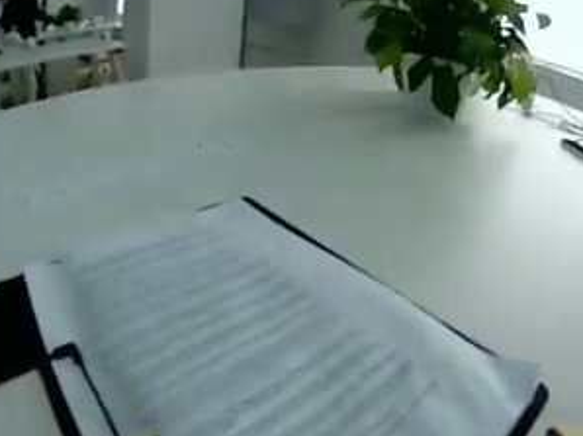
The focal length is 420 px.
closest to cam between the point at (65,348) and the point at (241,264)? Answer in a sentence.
Pretty sure it's the point at (65,348).

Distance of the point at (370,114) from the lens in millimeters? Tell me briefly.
About 751 millimetres.

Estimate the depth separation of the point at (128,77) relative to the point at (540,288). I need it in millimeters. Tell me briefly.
About 2457 millimetres further away.

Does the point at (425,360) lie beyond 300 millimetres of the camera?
no

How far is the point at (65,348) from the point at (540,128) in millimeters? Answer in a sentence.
The distance is about 1061 millimetres.

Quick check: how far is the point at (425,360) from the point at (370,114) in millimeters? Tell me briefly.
Roughly 610 millimetres.

